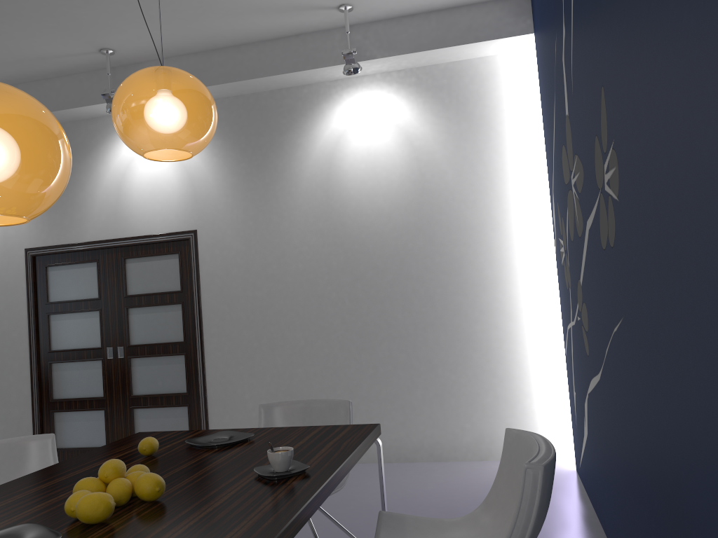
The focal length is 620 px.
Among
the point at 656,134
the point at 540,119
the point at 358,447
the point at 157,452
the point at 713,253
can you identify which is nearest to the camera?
the point at 713,253

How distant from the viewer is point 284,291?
5275mm

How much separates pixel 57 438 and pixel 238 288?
2.25 meters

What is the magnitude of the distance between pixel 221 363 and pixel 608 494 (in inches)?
133

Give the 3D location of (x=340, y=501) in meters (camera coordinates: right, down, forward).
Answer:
(-0.12, 1.54, 4.13)

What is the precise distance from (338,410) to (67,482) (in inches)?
57.9

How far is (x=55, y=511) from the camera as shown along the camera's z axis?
1.70 meters

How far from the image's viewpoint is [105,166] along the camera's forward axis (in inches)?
224

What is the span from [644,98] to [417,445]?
149 inches

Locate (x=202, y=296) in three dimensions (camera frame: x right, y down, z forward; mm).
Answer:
(-1364, 242, 5435)

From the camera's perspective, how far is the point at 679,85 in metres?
1.39

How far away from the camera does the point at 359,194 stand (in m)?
5.17

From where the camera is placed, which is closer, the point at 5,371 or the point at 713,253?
the point at 713,253

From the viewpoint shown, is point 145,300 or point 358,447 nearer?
point 358,447

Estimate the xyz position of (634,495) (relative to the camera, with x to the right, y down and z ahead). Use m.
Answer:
(1.04, 0.86, 2.35)

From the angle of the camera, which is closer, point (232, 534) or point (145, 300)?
point (232, 534)

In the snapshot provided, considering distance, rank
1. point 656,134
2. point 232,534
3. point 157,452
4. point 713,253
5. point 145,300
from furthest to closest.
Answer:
point 145,300
point 157,452
point 656,134
point 232,534
point 713,253

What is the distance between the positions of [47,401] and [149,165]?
7.82ft

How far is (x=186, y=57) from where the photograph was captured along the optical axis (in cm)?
523

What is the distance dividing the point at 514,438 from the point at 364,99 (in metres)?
3.66

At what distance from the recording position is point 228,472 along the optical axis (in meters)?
1.98

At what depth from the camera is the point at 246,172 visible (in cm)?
540

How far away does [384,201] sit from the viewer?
512 centimetres
